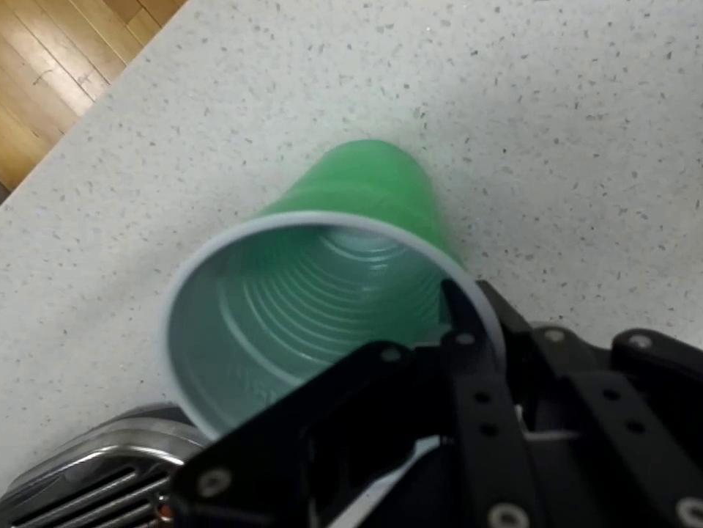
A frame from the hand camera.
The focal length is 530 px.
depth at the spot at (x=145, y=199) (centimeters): 27.0
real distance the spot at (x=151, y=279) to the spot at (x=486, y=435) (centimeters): 24.2
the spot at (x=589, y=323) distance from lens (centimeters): 25.3
